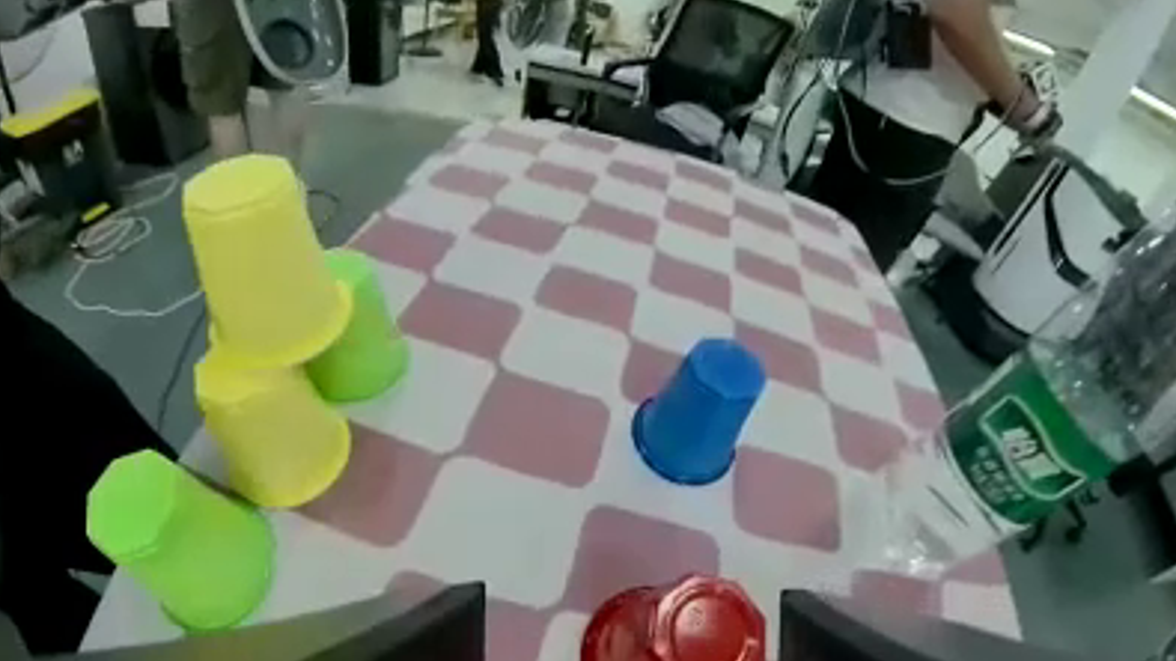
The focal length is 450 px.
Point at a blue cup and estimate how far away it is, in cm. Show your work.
Position in the image: (689, 427)
Endpoints: (655, 471), (754, 360)
Apparent size = sqrt((754 - 655)^2 + (471 - 360)^2) = 149 px
True size: about 8.9 cm
Depth = focal length * true size / apparent size = 450 * 8.9 / 149 = 26.9 cm
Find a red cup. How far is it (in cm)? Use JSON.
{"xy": [665, 653], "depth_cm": 13.6}
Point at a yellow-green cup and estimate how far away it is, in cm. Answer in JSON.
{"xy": [367, 364], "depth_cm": 24.8}
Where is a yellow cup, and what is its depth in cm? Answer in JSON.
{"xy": [281, 311], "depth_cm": 16.2}
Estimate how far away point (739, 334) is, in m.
0.381
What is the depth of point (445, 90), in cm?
300.9
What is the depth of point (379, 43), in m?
2.758
